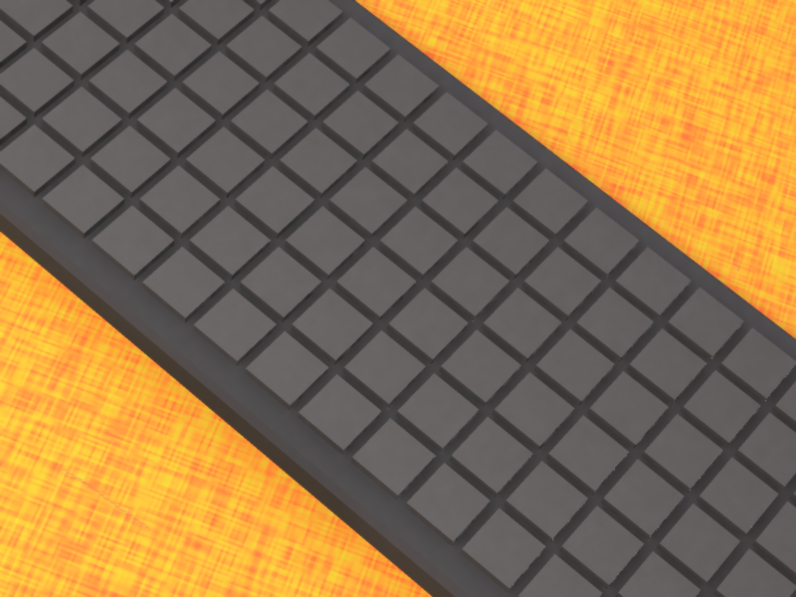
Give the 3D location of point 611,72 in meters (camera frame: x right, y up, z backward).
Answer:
(0.067, 0.071, -0.620)

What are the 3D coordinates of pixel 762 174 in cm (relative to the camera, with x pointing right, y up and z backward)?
(11.3, 3.8, -61.0)

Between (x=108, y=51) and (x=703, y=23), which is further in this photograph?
(x=703, y=23)

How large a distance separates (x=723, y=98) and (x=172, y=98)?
177 mm

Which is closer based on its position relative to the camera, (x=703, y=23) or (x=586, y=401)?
(x=586, y=401)

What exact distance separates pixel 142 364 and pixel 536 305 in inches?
4.39

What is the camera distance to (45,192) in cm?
55.0

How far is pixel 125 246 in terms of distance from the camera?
1.779 feet

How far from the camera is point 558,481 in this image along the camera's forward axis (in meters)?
0.527

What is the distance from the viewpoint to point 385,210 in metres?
0.561

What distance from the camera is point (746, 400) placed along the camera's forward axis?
21.61 inches

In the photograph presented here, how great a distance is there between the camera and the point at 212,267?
21.53 inches

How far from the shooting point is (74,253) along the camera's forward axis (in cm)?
54.2

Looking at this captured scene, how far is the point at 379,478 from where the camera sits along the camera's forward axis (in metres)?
0.520

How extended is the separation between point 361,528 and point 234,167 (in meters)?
0.112

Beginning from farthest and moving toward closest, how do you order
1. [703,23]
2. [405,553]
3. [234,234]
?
1. [703,23]
2. [234,234]
3. [405,553]

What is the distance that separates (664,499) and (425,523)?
6.6cm
